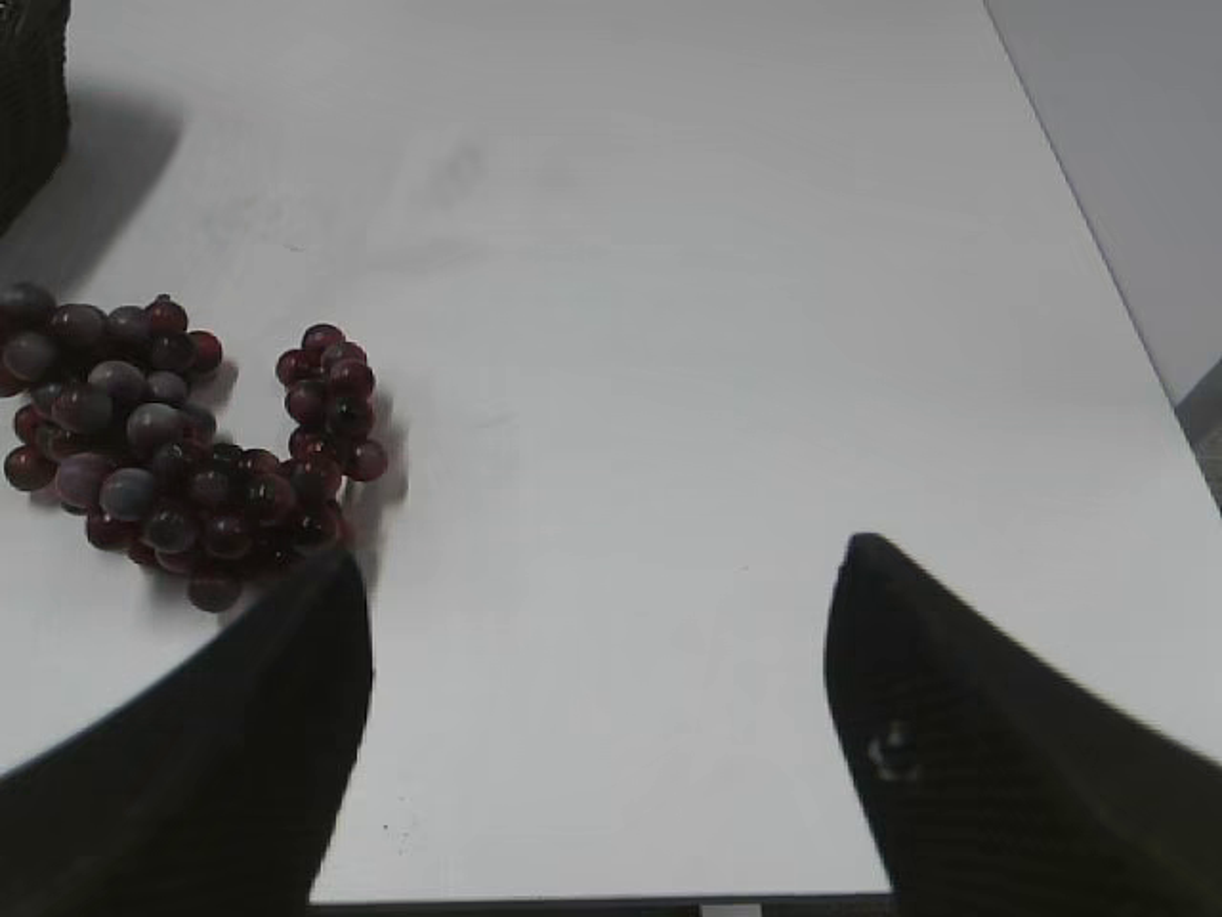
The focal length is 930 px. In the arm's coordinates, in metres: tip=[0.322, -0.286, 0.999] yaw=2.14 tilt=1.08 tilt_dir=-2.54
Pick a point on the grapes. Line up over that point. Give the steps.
Grapes: at (163, 449)
Spot straight below the gripper: below the image
Error right in the image ≈ -0.161 m
Error up in the image ≈ 0.143 m
Image right, in the arm's axes = (cos(yaw), sin(yaw)) = (cos(2.14), sin(2.14)) = (-0.539, 0.842)
Image up, in the arm's axes = (-sin(yaw), cos(yaw)) = (-0.842, -0.539)
Move = error right * image right + error up * image up = -0.161 * (-0.539, 0.842) + 0.143 * (-0.842, -0.539) = (-0.034, -0.213) m
Target = tip + move = (0.322, -0.286) + (-0.034, -0.213) = (0.288, -0.499) m
Length of the move = sqrt((-0.034)^2 + (-0.213)^2) = 0.216 m
Lined up to begin with (within 0.02 m)? 0.216 >= 0.02, so no
